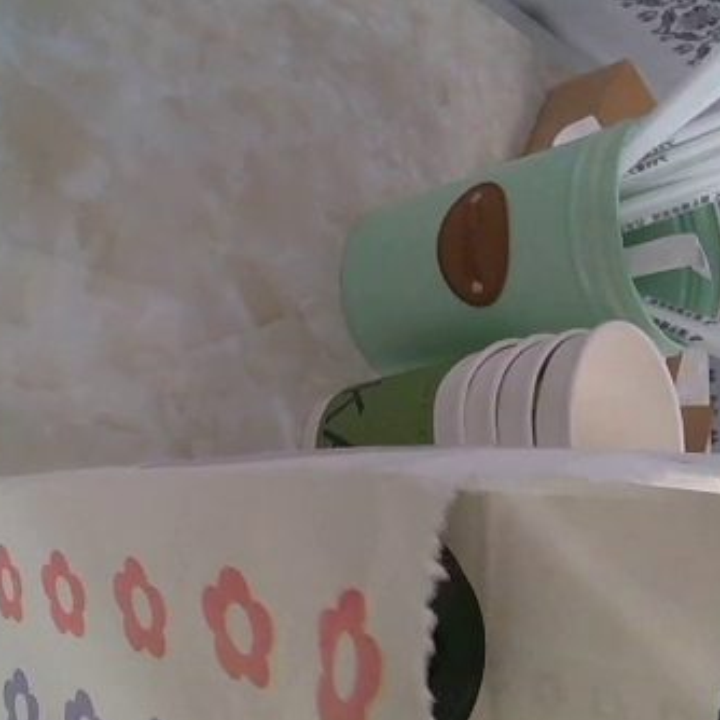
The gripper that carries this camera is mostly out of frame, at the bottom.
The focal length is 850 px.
lateral correction for the pale green holder seen at (x=568, y=279): right
fingertip approach offset of the pale green holder seen at (x=568, y=279) (cm): 26.7
